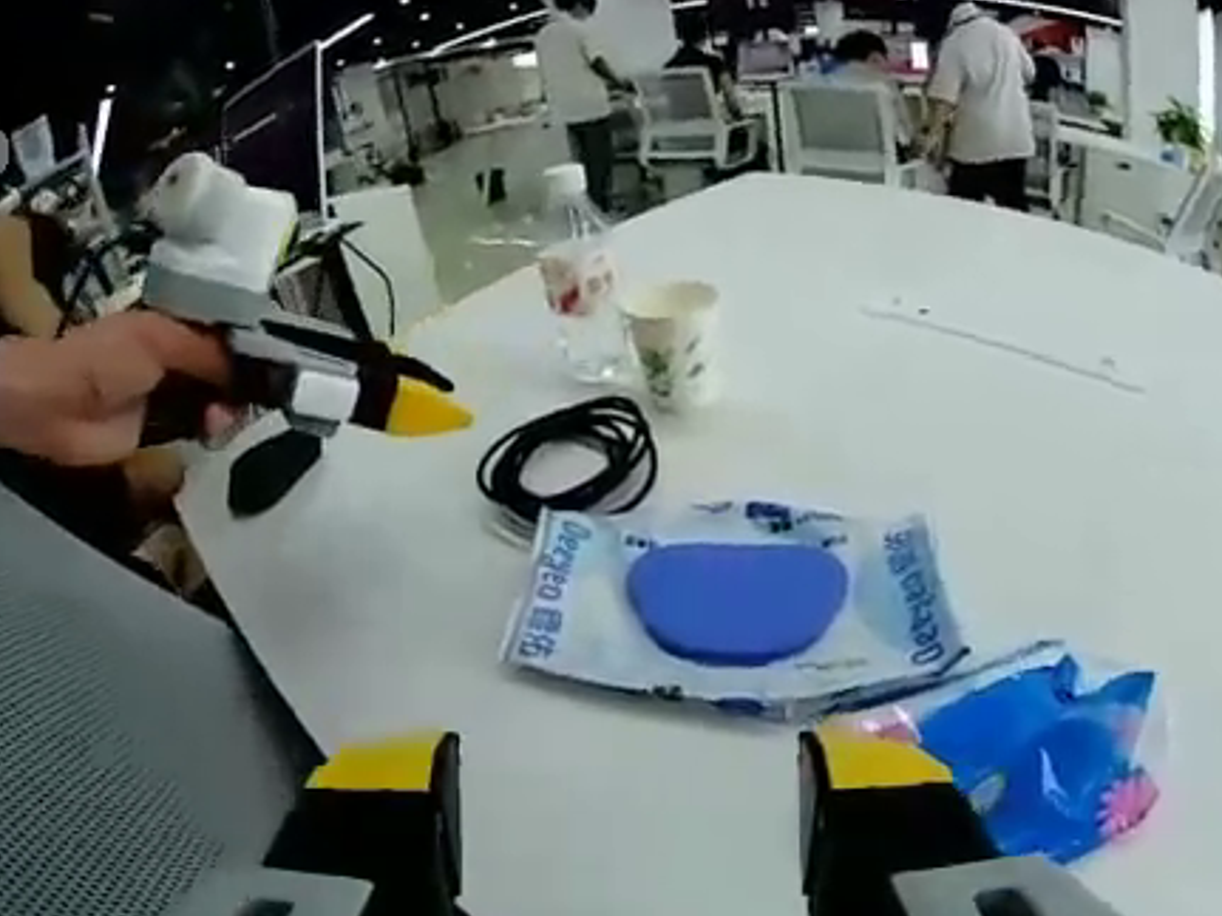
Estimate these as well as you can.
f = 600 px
Question: A robot must reject the incorrect claim about distance to the camera. Which does it reject: the cup is nearer or the wipe pack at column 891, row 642 is nearer?
Answer: the cup is nearer

Question: To shove the wipe pack toward the middle of the image, which side of it do you press on, left or right?
Answer: right

Question: If image x increased to the left instead, would the x of the cup minus the x of the wipe pack be positive or negative?
Answer: positive

Question: Under the rule 'ignore the cup unless it is the farther of it and the wipe pack from the lens', is the cup ignored?
Answer: no

